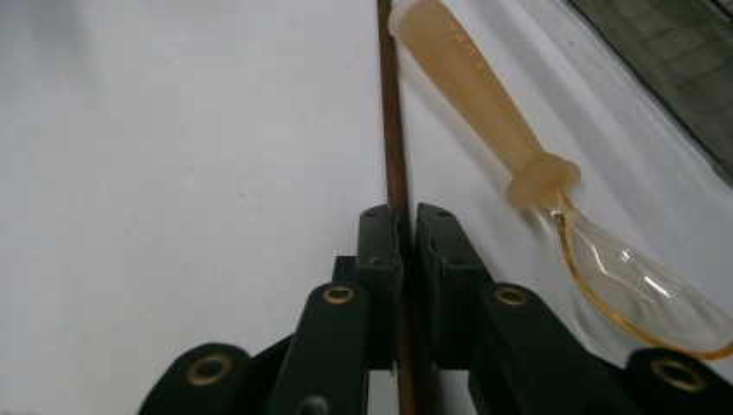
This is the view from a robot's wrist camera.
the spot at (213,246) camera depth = 118 mm
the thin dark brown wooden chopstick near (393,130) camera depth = 124 mm
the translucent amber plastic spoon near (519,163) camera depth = 108 mm
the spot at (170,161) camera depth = 130 mm
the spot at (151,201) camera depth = 126 mm
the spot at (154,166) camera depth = 130 mm
